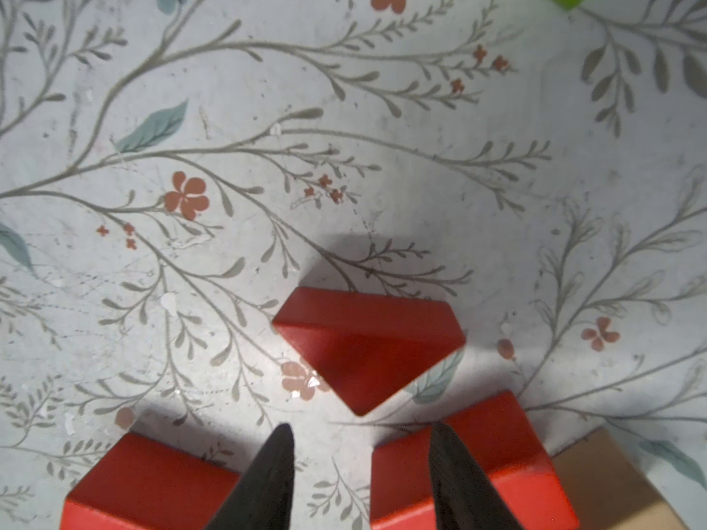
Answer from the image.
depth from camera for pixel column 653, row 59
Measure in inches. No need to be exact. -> Roughly 4 inches.
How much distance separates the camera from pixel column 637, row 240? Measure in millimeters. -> Roughly 106 millimeters.
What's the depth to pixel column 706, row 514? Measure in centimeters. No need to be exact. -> Roughly 13 centimeters.
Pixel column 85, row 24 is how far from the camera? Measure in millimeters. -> Roughly 106 millimeters.
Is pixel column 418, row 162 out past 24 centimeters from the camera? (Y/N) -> N.
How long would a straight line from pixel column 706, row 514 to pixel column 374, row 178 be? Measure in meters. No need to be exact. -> Roughly 0.18 meters.
